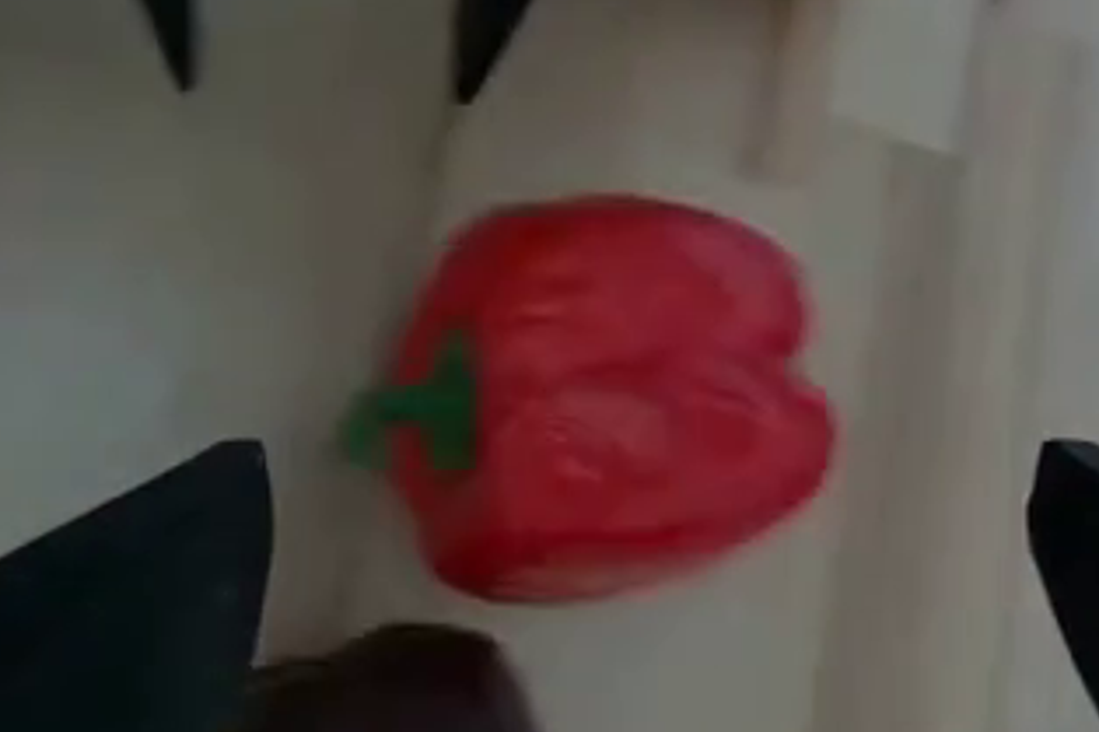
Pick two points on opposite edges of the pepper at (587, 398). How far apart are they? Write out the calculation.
Actual span: about 6.8 cm
Opposite edges: (542, 205), (632, 587)
Apparent span = sqrt((632 - 542)^2 + (587 - 205)^2) = 392 px
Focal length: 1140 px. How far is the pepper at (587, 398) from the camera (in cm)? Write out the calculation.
Distance = focal length * actual span / apparent span = 1140 * 6.8 / 392 = 19.8 cm
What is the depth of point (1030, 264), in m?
0.314
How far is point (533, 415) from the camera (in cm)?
18.6
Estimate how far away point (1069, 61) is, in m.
0.336
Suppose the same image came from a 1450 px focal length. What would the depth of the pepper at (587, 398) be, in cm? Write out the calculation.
Distance = focal length * actual span / apparent span = 1450 * 6.8 / 392 = 25.2 cm
